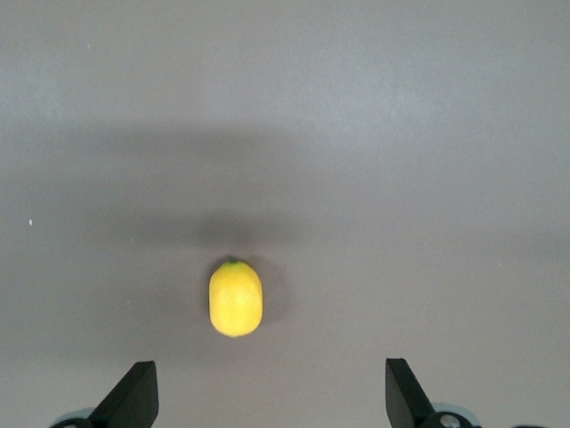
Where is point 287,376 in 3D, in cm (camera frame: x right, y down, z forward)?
(0.3, 21.4, 50.3)

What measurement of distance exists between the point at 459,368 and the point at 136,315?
0.422 meters

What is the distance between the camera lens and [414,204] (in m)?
0.444

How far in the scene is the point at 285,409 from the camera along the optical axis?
51.6cm

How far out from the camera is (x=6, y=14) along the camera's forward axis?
407 millimetres

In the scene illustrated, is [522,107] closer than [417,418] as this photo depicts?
No

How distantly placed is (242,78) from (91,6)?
0.548 feet

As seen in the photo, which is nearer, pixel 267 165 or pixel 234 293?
pixel 234 293

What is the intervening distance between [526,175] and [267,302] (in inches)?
13.26

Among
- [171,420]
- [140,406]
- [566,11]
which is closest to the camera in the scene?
[140,406]

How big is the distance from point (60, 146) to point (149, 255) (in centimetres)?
15.4

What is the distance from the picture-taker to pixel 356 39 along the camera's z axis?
403mm

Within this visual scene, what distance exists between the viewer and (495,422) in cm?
51.5

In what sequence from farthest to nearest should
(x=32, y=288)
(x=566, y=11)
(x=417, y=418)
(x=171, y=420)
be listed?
1. (x=171, y=420)
2. (x=32, y=288)
3. (x=566, y=11)
4. (x=417, y=418)

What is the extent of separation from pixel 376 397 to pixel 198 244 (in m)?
0.311

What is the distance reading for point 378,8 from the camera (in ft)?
1.299

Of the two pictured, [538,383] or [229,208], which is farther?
[538,383]

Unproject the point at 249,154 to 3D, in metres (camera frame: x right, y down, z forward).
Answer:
(-0.039, -0.066, 0.435)

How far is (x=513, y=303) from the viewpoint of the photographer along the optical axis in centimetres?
47.1

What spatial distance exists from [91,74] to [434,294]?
464 mm

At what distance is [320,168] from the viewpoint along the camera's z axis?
0.437 metres

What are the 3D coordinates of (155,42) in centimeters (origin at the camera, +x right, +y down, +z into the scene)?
(-13.4, -17.8, 40.9)

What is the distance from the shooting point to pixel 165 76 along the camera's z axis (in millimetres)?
417
